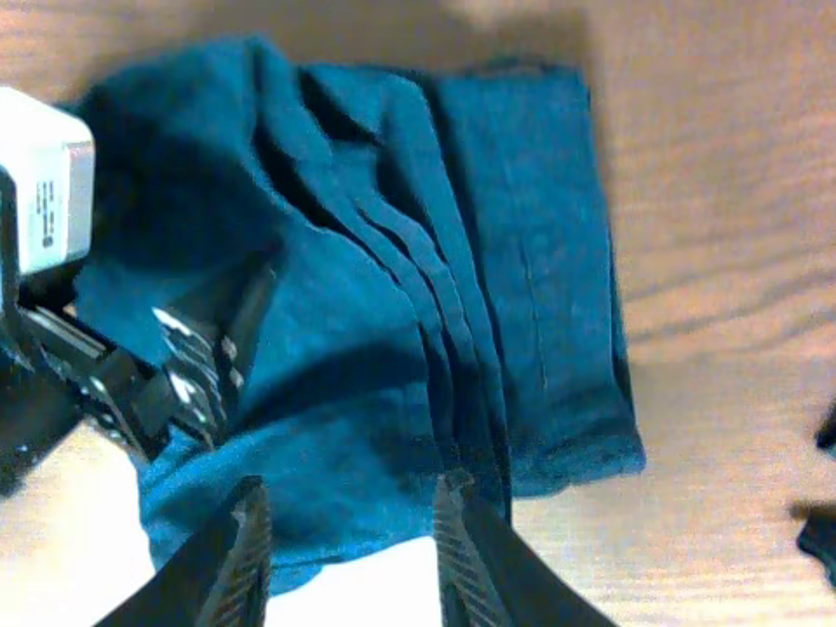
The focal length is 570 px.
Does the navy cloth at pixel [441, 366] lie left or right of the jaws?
Right

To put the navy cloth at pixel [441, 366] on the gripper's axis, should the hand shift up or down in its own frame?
Down

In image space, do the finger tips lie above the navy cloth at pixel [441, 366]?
No

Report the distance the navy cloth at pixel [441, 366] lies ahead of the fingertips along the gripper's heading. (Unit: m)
0.175m

